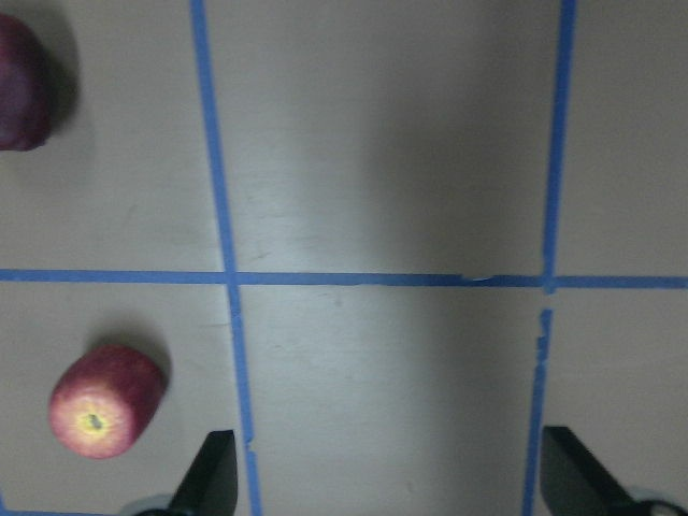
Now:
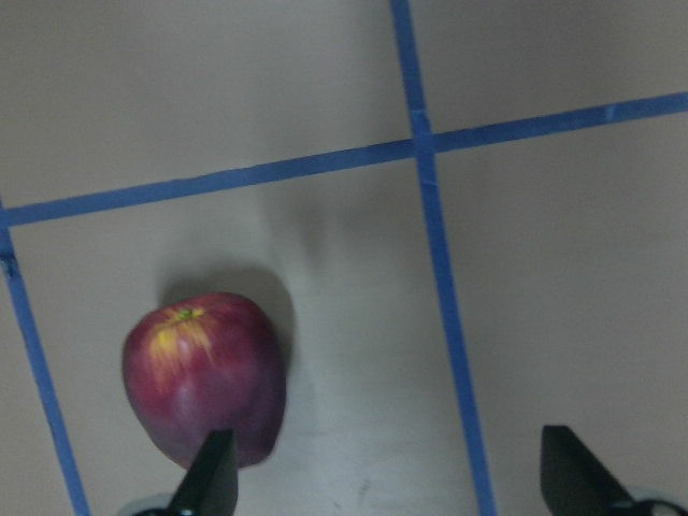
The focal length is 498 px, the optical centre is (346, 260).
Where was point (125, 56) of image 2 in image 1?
out of view
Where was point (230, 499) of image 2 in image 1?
on the gripper
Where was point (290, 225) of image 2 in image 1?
out of view
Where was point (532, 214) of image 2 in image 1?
out of view
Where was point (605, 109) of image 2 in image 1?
out of view
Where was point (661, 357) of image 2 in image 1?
[332, 142]
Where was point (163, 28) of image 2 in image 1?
out of view
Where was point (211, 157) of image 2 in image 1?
out of view
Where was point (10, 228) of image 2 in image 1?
out of view
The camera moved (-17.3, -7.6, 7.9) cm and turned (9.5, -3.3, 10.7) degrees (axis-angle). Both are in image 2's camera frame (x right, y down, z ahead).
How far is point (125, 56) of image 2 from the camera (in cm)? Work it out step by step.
In image 1: out of view, so can't triangulate
Estimated depth ≈ 25.7 cm
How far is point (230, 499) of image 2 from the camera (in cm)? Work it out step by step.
In image 1: it moves with the camera, so can't triangulate
Estimated depth ≈ 14.0 cm
